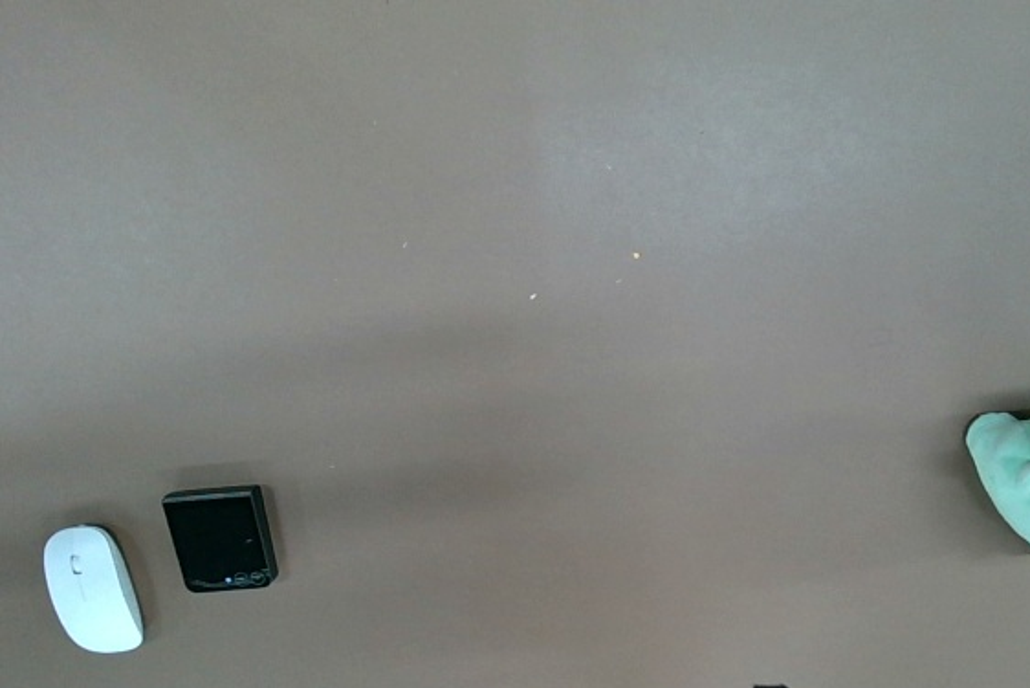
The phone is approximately 7.6 cm in width.
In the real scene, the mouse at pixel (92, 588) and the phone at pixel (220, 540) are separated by 10.9 cm, point to point.
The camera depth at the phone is 55.0 cm.
